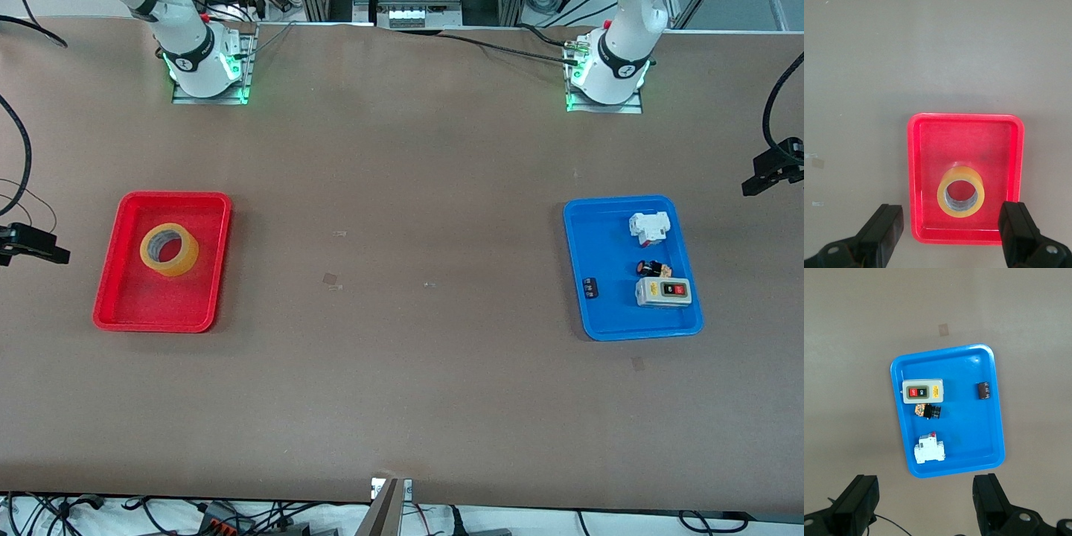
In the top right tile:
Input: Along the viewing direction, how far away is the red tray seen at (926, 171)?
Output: 54.9 centimetres.
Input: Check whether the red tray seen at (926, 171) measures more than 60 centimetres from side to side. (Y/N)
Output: N
